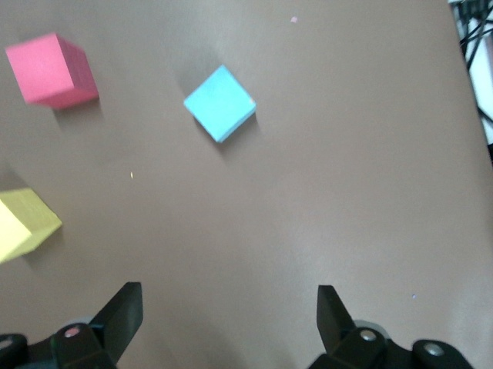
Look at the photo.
Prompt: Teleop here, how wide is the red block @ x=52, y=69 so I can set the jaws? No need to be exact.
Response: Around 0.08 m, I'd say.

Prompt: Please tell me the depth of the red block @ x=52, y=69 as seen from the camera. No need to be exact.
Response: The depth is 0.33 m.

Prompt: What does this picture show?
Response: A pink, a blue and a yellow block sit on a plain greyish-brown surface, with two black gripper fingers at the bottom edge and some dark cables in the top right corner.

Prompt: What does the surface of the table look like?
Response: Plain, smooth and slightly shiny

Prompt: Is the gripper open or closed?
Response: The gripper is open, with its two fingers spread apart.

